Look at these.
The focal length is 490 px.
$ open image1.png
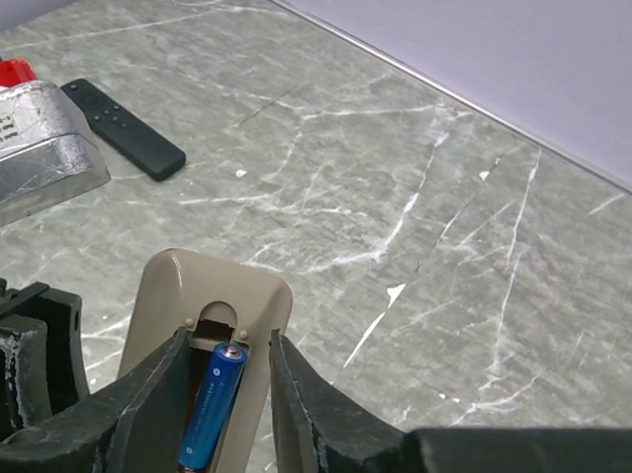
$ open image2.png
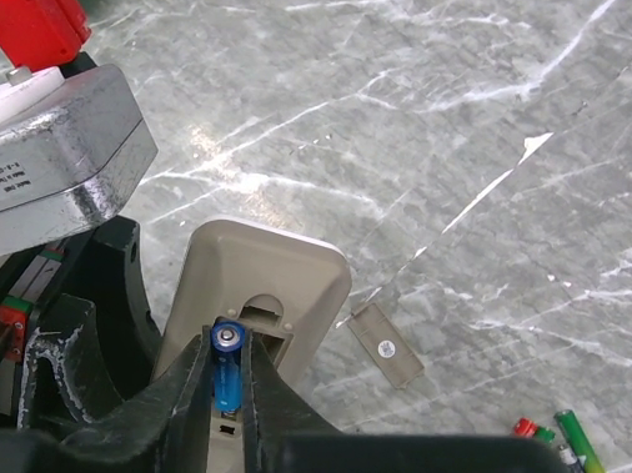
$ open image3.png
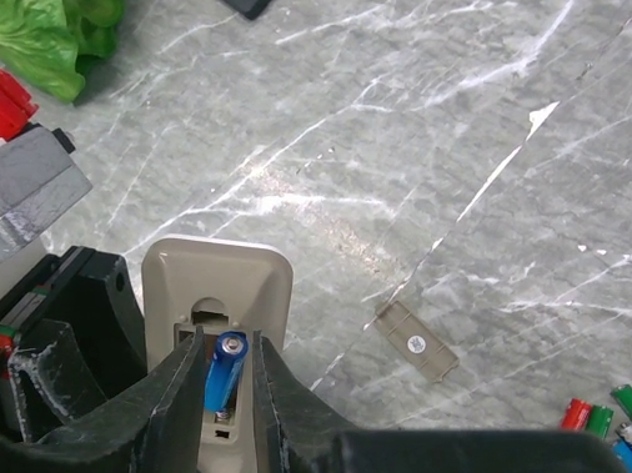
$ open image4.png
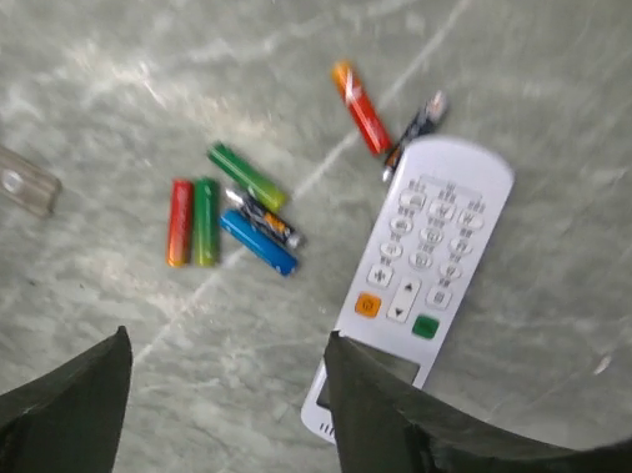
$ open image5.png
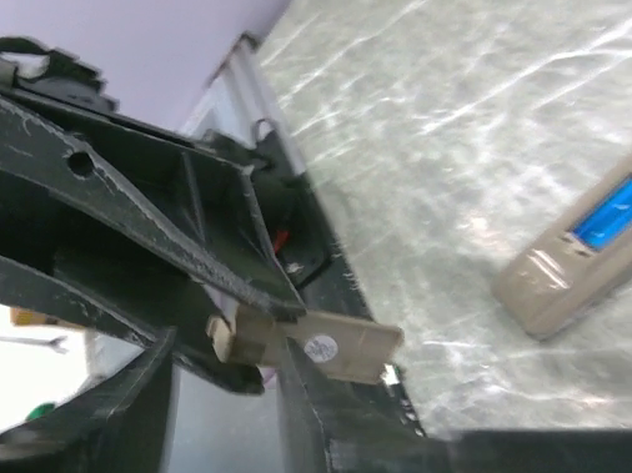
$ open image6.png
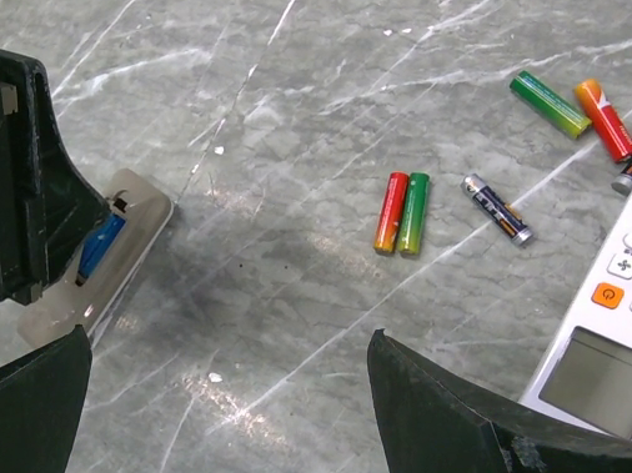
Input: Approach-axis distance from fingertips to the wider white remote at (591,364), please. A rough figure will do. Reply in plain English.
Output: The remaining forward travel before the fingers are even with the wider white remote at (591,364) is 3 centimeters.
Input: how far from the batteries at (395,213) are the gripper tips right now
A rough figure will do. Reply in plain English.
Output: From the fingertips, the distance to the batteries at (395,213) comes to 15 centimeters.
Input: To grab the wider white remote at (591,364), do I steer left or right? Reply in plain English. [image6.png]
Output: The lateral correction needed for the wider white remote at (591,364) is to the right.
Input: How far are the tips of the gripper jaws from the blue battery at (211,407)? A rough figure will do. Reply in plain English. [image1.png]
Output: The distance from the fingertips to the blue battery at (211,407) is 2 centimeters.
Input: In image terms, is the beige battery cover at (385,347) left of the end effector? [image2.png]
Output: No.
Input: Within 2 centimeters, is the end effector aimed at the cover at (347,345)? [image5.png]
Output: No.
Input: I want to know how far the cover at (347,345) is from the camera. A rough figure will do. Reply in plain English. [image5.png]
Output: In camera coordinates, the cover at (347,345) has a depth of 16 centimeters.
